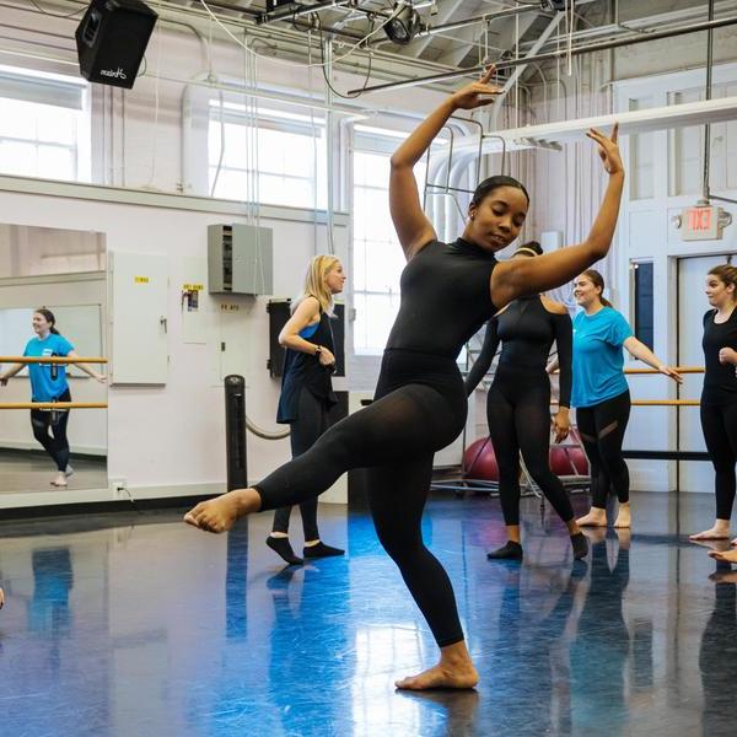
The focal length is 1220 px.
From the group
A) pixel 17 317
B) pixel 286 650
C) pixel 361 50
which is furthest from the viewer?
pixel 361 50

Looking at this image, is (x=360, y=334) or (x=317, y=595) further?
(x=360, y=334)

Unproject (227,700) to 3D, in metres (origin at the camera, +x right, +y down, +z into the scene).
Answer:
(-0.39, 0.92, 3.37)

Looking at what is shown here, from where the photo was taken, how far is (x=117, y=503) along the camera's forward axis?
8898 millimetres

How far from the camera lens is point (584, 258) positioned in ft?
9.87

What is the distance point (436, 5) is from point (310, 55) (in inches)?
48.9

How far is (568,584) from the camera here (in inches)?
212

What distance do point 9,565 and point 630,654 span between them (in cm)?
343

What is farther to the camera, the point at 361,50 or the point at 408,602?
the point at 361,50

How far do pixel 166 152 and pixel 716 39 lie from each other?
4836 millimetres

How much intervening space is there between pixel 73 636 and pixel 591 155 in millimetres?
8412

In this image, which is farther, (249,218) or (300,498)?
(249,218)

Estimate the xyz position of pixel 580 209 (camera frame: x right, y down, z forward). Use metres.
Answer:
(2.02, -1.52, 11.62)

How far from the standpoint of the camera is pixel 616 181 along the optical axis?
10.2 feet

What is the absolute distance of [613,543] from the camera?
677 cm

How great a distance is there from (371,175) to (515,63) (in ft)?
10.1

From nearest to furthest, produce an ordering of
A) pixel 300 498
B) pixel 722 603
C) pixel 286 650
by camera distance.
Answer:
pixel 300 498 < pixel 286 650 < pixel 722 603

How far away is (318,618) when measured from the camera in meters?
4.56

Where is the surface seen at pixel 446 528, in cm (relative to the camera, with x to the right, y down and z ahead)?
(49, 100, 761)

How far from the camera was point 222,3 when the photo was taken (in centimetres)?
968

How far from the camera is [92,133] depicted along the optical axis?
927 centimetres

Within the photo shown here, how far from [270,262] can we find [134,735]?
274 inches

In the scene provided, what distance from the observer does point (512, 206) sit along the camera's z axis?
10.9ft
